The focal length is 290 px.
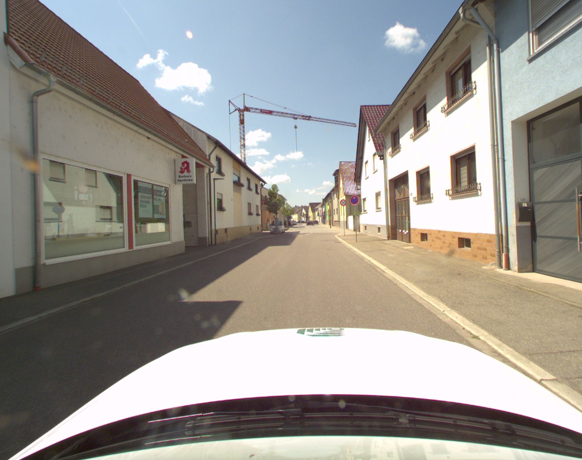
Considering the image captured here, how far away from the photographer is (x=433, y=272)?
7.36 metres

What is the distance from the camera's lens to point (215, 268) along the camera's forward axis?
1021 cm

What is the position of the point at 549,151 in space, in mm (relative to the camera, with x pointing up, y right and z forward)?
(1875, 6245, 6417)

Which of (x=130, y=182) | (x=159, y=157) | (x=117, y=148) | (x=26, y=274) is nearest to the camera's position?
(x=26, y=274)

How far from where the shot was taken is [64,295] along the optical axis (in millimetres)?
7094

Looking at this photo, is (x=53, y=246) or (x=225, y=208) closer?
(x=53, y=246)

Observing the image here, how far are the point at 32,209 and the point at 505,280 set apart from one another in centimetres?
1091

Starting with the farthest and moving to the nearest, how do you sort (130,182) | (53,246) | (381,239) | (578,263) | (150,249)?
1. (381,239)
2. (150,249)
3. (130,182)
4. (53,246)
5. (578,263)

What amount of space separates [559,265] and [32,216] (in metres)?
11.9

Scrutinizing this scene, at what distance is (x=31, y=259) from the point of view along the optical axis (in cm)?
747

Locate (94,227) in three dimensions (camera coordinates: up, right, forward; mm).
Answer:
(98, -6273, 10038)

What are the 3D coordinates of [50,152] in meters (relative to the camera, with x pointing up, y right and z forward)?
(1.98, -6.11, 7.98)

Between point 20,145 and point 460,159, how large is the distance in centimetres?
1215

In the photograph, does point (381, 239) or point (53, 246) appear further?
point (381, 239)

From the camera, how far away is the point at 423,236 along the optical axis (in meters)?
12.5

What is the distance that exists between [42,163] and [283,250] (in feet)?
31.7

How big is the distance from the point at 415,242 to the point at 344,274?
265 inches

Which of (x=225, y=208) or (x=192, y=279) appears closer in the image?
(x=192, y=279)

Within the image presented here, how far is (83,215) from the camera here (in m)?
9.99

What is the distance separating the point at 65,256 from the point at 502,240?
37.6ft

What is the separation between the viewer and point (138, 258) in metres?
11.7

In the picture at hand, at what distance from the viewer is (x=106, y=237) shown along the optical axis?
33.3 ft

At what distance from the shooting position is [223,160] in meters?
23.2
